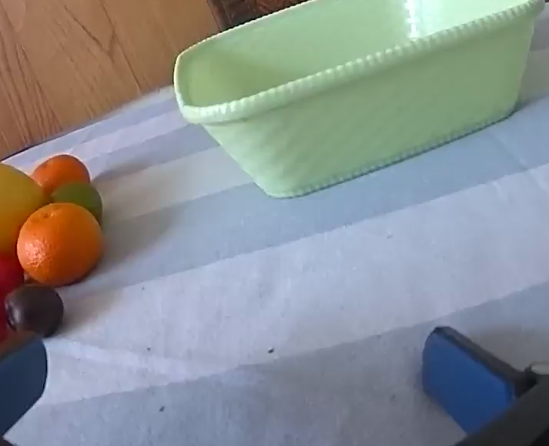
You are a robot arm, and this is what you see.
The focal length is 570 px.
Is the separation between point [91, 78] and the camera under 90 centimetres?
yes
Is the separation between point [143, 302] and the camera under 10 centimetres?
no
Is the separation between point [173, 342] and the camera under 10 centimetres?
no
Is the separation between point [310, 411] and the camera under 8 centimetres?
no
